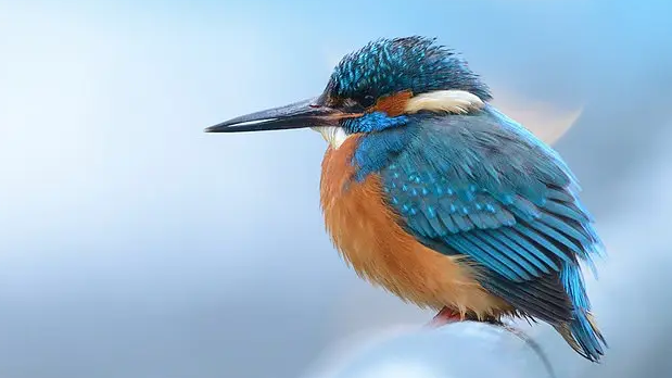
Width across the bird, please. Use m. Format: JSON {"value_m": 0.061}
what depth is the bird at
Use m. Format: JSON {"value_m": 0.373}
